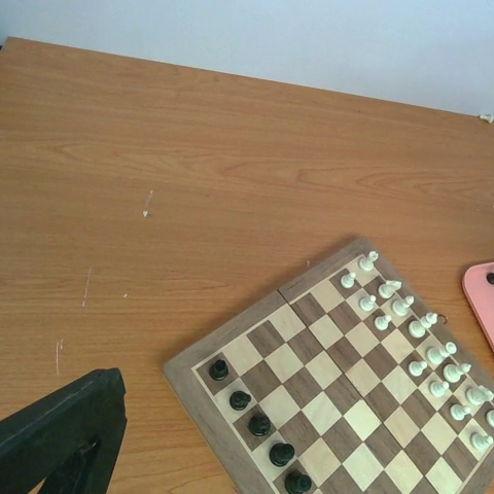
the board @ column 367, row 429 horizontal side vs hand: Right.
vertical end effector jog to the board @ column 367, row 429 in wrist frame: Down by 26 cm.
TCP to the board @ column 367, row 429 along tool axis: 21 cm.
